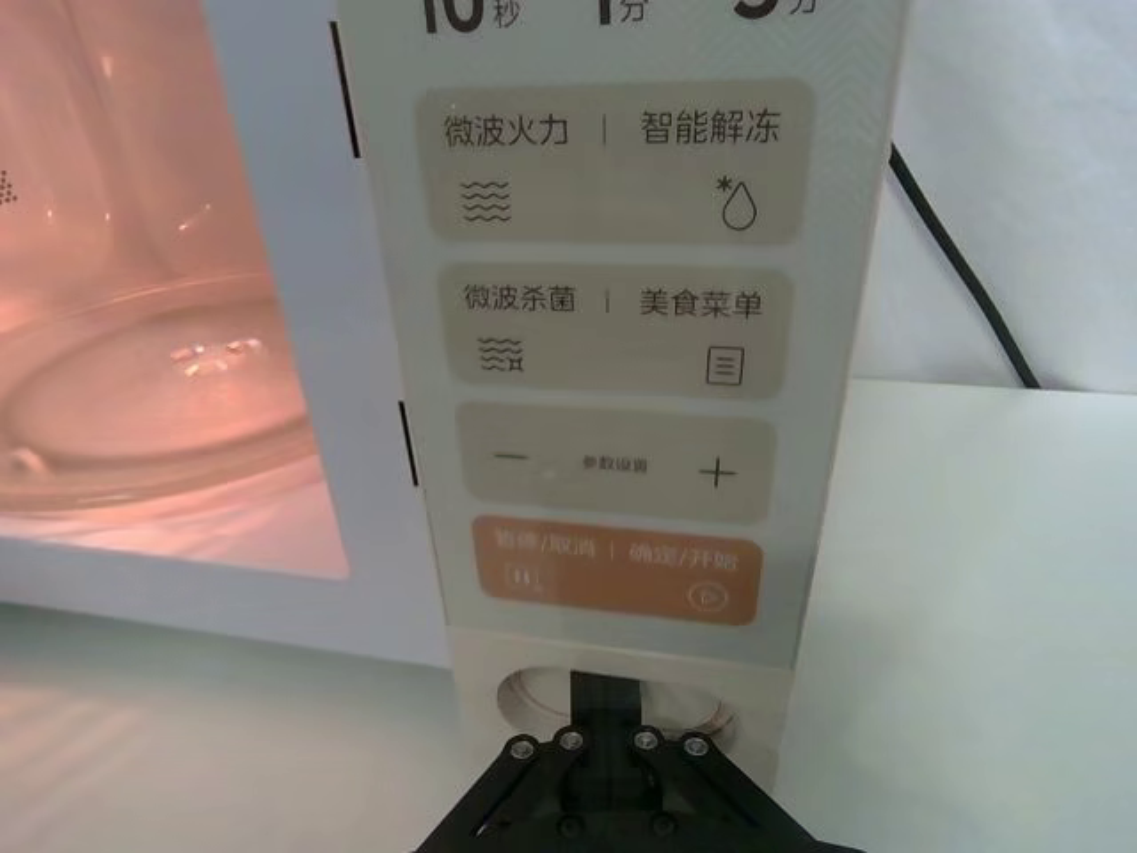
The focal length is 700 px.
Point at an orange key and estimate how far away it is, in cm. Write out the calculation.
Position in the image: (613, 573)
Edges: (476, 557), (759, 584)
Size in the image = sqrt((759 - 476)^2 + (584 - 557)^2) = 284 px
Real size: about 5.9 cm
Depth = focal length * real size / size in the image = 700 * 5.9 / 284 = 14.5 cm
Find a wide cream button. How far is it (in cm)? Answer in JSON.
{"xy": [711, 709], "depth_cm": 16.0}
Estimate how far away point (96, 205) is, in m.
0.43
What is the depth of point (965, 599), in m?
0.26
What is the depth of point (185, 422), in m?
0.28
